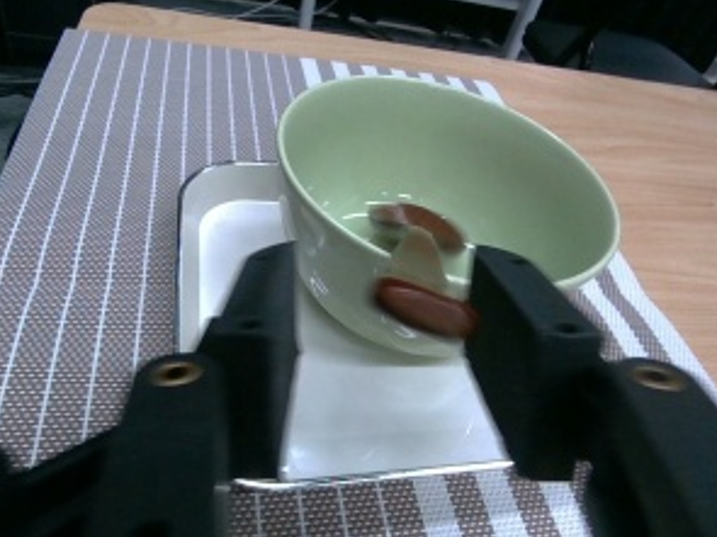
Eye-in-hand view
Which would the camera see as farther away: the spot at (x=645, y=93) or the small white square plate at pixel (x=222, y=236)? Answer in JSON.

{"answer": "spot at (x=645, y=93)"}

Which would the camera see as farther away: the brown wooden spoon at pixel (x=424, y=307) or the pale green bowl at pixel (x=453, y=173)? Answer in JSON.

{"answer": "pale green bowl"}

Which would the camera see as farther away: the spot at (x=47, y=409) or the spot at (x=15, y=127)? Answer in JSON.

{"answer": "spot at (x=15, y=127)"}

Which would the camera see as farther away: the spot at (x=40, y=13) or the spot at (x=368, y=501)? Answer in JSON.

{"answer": "spot at (x=40, y=13)"}

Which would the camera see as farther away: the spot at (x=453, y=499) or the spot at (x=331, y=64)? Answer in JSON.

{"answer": "spot at (x=331, y=64)"}

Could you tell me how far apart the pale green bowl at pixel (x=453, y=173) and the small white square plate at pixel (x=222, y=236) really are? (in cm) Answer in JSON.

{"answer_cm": 10.8}

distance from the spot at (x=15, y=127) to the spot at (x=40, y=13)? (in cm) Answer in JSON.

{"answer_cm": 28.0}

